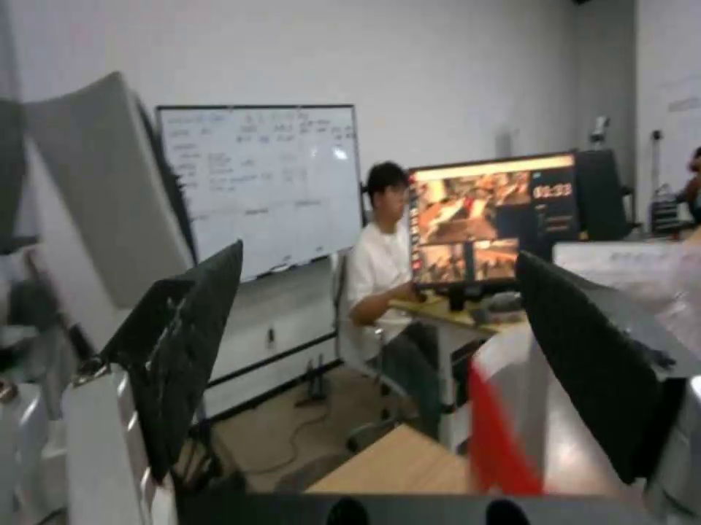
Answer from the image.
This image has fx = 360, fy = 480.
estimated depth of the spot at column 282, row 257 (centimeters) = 288.0
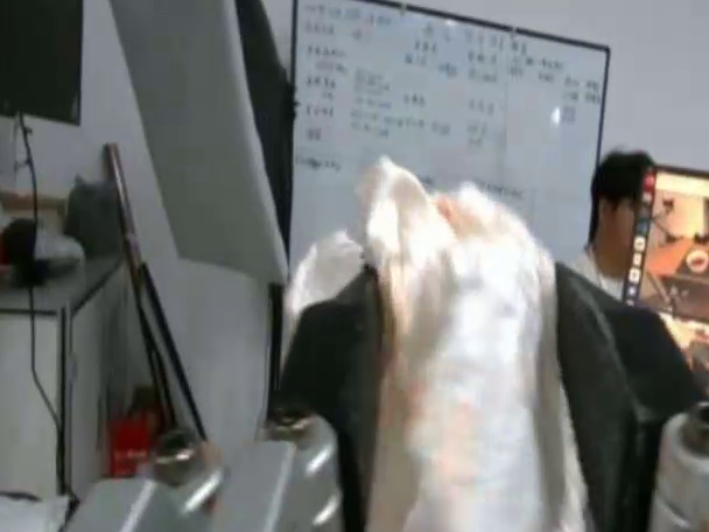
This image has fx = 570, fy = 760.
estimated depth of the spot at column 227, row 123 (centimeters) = 145.3
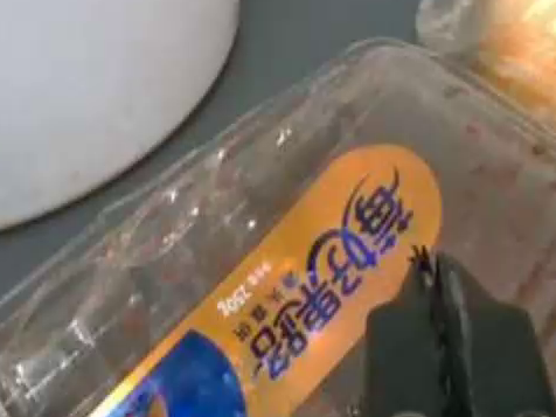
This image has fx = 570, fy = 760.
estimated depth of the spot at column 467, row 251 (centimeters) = 17.3
